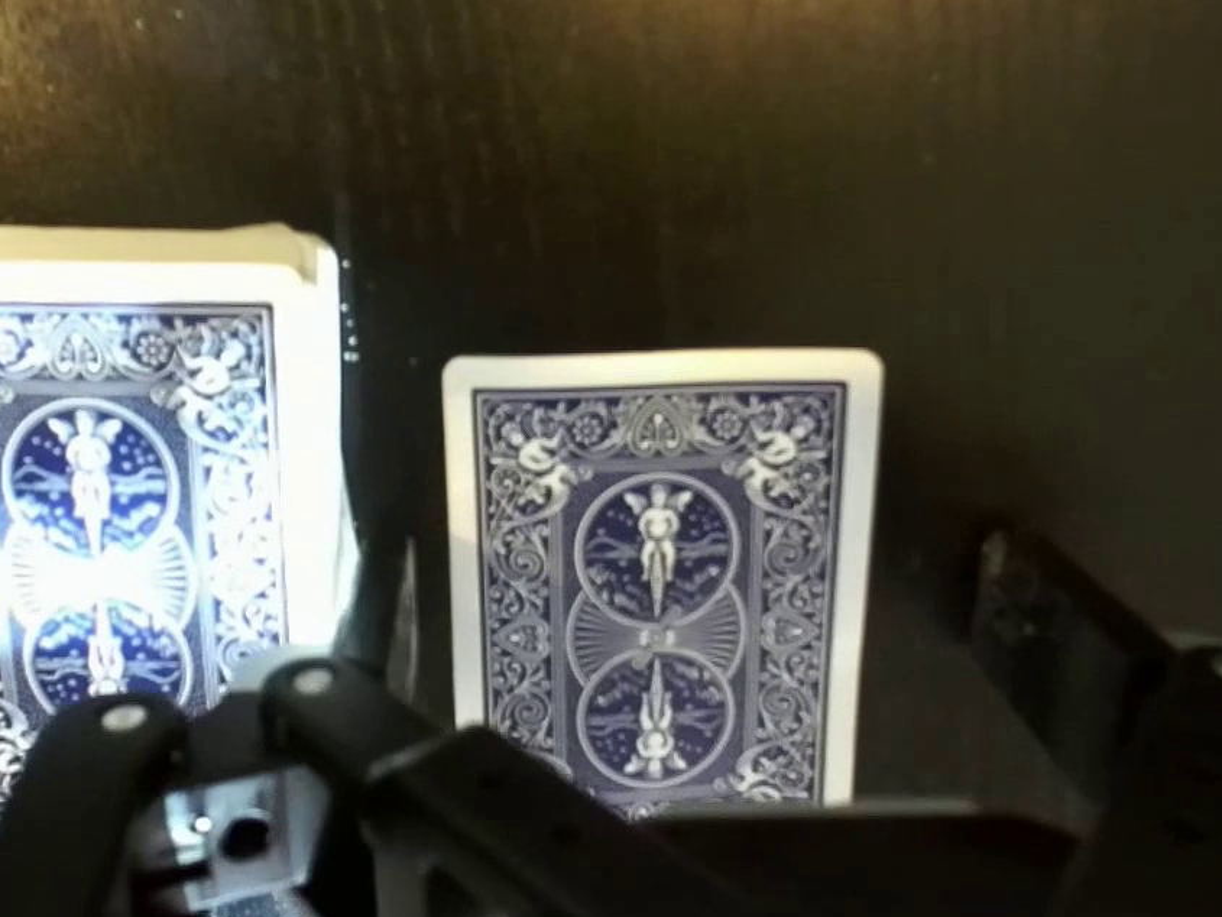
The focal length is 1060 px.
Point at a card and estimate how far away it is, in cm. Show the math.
Position in the image: (661, 472)
Opposite edges: (453, 590), (865, 577)
Apparent size = sqrt((865 - 453)**2 + (590 - 577)**2) = 412 px
Actual size ~ 6.4 cm
Distance from the camera = focal length * actual size / apparent size = 1060 * 6.4 / 412 = 16.5 cm
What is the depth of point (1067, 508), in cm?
16.1
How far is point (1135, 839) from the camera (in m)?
0.08
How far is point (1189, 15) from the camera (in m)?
0.14
